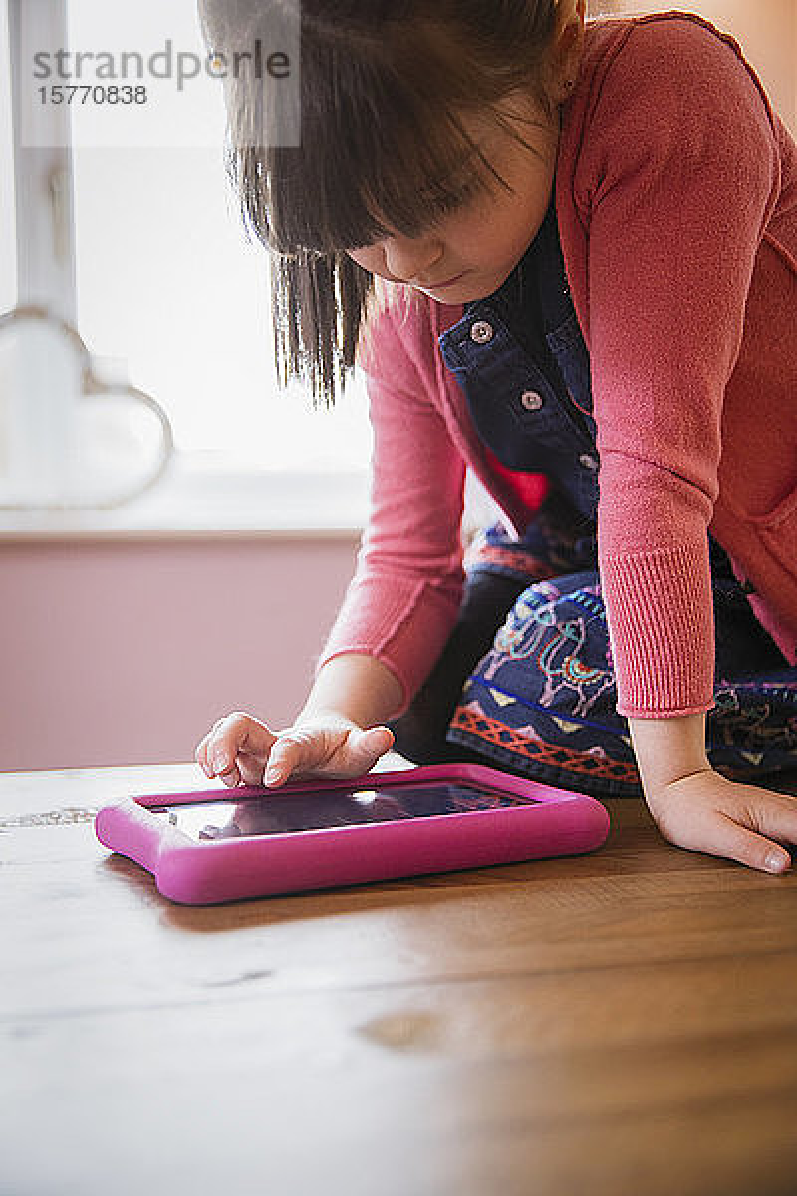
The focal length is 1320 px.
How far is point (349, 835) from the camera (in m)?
0.711
